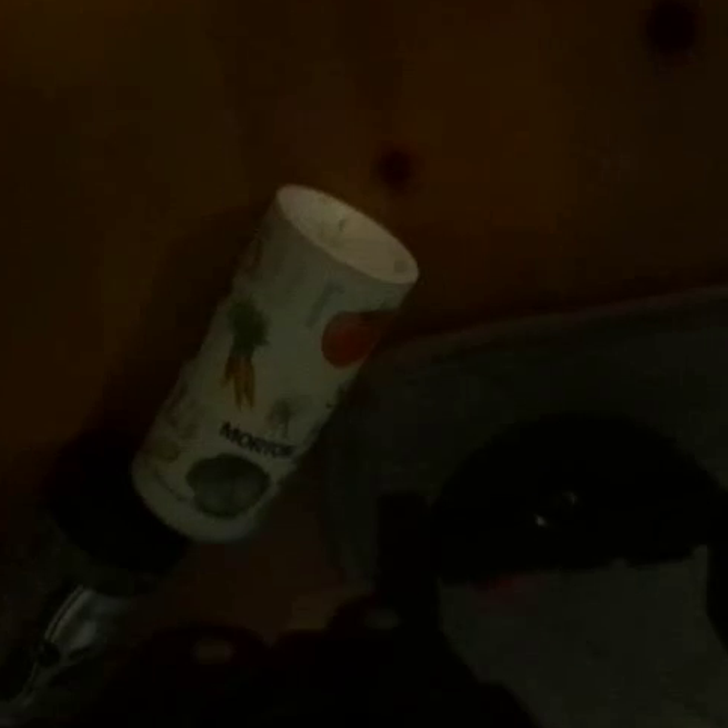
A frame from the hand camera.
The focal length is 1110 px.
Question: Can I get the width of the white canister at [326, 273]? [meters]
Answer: approx. 0.037 m

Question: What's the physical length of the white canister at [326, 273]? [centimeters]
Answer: approx. 9.7 cm

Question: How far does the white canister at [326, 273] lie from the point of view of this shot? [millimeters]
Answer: approx. 262 mm

